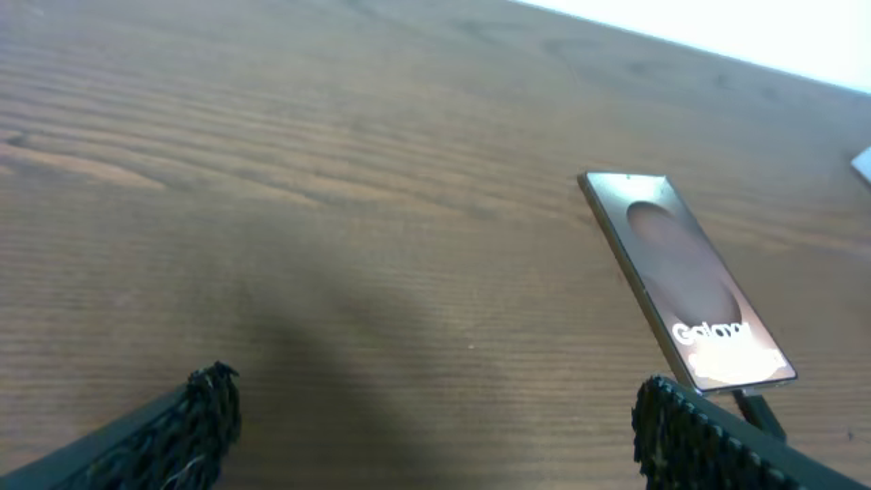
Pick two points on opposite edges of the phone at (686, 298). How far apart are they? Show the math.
Actual size ~ 15.8 cm
Edge pixels: (604, 173), (745, 387)
Apparent size = sqrt((745 - 604)**2 + (387 - 173)**2) = 256 px
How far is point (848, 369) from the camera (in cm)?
28.3
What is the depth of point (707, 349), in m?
0.246
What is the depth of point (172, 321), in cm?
17.8
